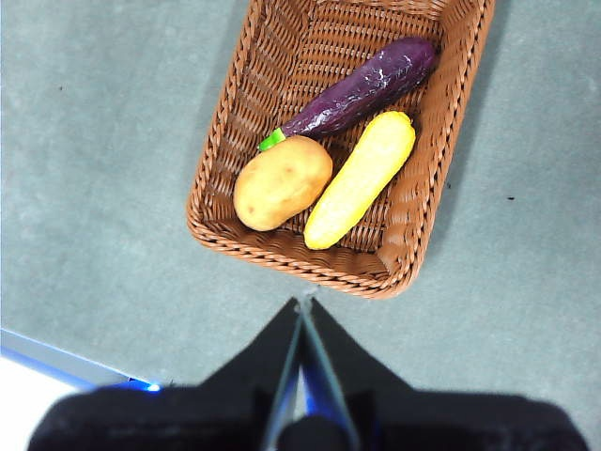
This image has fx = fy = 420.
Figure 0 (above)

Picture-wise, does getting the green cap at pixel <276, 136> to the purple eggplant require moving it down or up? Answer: up
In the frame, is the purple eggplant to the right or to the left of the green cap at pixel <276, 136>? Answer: right
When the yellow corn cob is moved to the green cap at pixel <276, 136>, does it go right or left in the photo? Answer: left
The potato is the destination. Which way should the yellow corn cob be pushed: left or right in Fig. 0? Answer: left
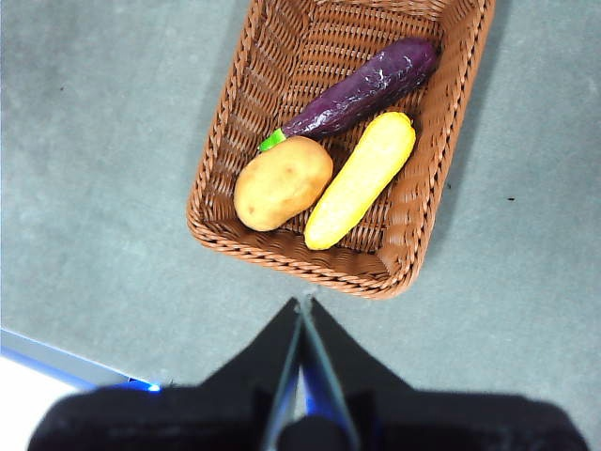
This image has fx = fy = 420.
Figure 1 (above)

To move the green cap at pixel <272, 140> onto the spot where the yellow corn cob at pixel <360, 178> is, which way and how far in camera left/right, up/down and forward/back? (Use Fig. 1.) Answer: 7.5 cm right, 3.7 cm down, 3.1 cm back
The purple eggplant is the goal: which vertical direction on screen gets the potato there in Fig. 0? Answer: up
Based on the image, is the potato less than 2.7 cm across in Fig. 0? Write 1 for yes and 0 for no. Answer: 0
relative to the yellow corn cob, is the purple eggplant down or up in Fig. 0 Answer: up
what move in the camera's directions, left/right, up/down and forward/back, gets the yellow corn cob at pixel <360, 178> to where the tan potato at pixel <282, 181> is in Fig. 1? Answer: 6.4 cm left, 0.4 cm down, 0.8 cm back
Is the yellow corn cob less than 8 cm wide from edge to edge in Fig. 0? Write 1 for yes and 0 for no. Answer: 1
